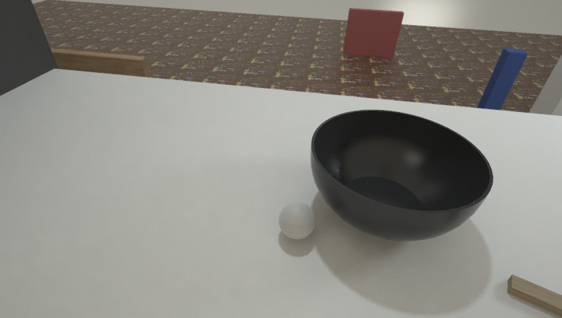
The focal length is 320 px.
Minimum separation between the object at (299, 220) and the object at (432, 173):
18 millimetres
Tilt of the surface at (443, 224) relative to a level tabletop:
85°
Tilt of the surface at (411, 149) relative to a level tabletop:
65°
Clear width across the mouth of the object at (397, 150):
194 millimetres
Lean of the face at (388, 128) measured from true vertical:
10°
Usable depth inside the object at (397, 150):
85 millimetres
